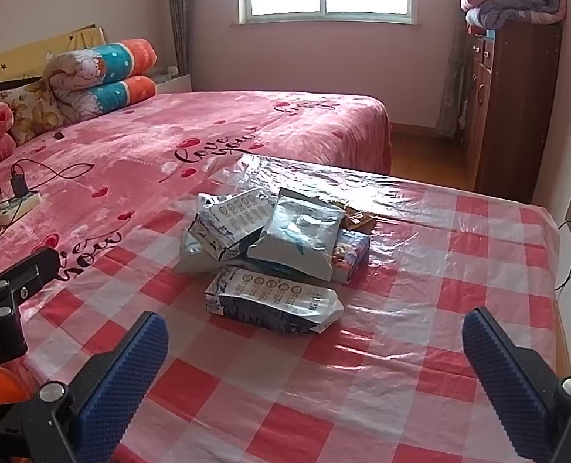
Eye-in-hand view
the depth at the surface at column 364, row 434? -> Around 0.265 m.
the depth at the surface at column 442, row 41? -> Around 2.156 m.
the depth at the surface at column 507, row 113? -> Around 1.312 m.
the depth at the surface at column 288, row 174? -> Around 0.676 m.
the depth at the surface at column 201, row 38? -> Around 2.858 m.
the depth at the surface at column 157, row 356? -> Around 0.107 m.
